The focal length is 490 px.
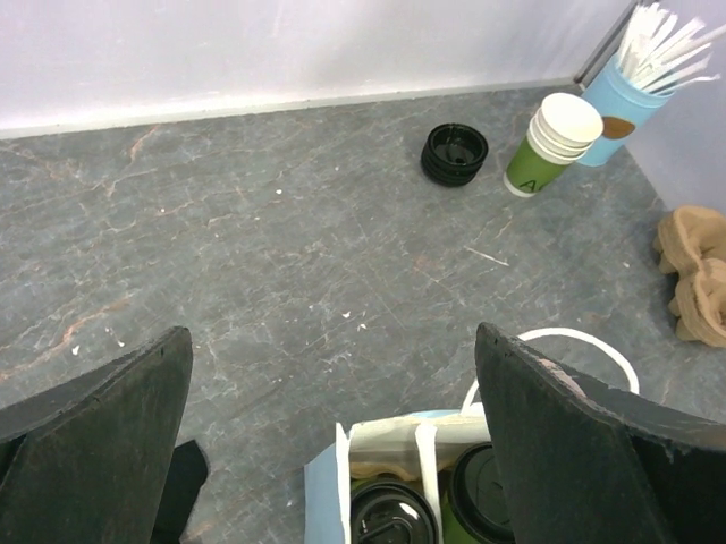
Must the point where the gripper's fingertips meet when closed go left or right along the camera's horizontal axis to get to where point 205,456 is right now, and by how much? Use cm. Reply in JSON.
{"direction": "left", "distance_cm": 15.7}

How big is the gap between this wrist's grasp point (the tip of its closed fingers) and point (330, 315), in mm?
471

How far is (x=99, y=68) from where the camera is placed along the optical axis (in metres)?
0.62

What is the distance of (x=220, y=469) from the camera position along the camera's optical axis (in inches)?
20.00

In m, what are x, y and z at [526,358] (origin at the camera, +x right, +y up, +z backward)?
(0.037, -0.020, -0.112)

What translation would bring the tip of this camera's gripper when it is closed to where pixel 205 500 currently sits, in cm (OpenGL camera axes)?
(-15.1, -21.5, -34.2)

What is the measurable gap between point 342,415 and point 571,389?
495 mm

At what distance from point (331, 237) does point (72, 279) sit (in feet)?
1.07

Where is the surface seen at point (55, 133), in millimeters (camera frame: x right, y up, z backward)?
(-422, 191, -647)

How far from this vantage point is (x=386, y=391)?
1.933 feet

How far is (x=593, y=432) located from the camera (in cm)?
8.1

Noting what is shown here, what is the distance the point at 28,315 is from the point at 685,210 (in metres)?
0.89

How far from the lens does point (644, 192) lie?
0.85 metres

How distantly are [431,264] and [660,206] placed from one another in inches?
17.64

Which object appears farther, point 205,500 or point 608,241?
point 608,241

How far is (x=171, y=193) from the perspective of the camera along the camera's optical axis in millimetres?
645

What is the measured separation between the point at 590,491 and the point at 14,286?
0.64 meters

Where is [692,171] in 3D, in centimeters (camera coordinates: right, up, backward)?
(55.1, 16.8, -84.5)

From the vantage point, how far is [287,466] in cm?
52.5

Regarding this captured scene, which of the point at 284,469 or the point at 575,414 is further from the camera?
the point at 284,469

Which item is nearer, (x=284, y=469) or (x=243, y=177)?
(x=284, y=469)

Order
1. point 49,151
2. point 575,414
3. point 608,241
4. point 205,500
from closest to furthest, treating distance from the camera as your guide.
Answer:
point 575,414 < point 205,500 < point 49,151 < point 608,241

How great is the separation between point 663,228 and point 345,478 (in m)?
0.68

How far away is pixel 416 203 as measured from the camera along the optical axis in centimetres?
73.0

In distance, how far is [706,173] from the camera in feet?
2.71

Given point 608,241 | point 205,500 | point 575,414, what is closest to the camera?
point 575,414

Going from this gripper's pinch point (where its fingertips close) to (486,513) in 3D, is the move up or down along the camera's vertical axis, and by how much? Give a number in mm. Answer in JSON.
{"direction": "down", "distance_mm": 180}
